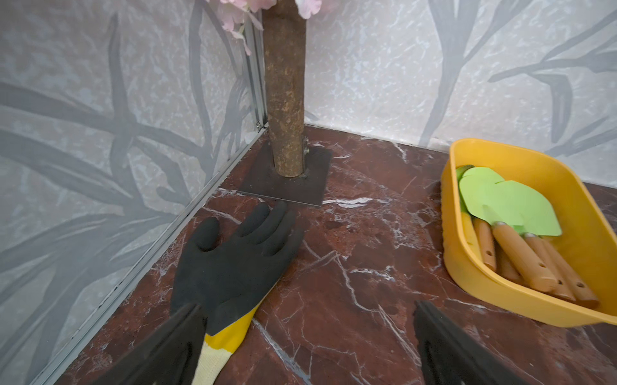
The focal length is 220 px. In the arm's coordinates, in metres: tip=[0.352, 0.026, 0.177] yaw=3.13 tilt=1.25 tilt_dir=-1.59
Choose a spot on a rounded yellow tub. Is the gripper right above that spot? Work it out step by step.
Rounded yellow tub: pixel (500, 156)
Where the gripper would land: (304, 371)
Error right in the picture: about 0.324 m
Error up in the picture: about 0.259 m
Picture right, in the arm's axes = (cos(yaw), sin(yaw)) = (cos(3.13), sin(3.13)) = (-1.000, 0.012)
Picture up, in the arm's axes = (-sin(yaw), cos(yaw)) = (-0.012, -1.000)
Move = error right * picture right + error up * picture up = 0.324 * (-1.000, 0.012) + 0.259 * (-0.012, -1.000) = (-0.327, -0.255) m
Goal = tip + move = (0.352, 0.026) + (-0.327, -0.255) = (0.025, -0.229) m
Length of the move = sqrt((-0.327)^2 + (-0.255)^2) = 0.415 m
Lined up (within 0.02 m)? 0.415 >= 0.02, so no
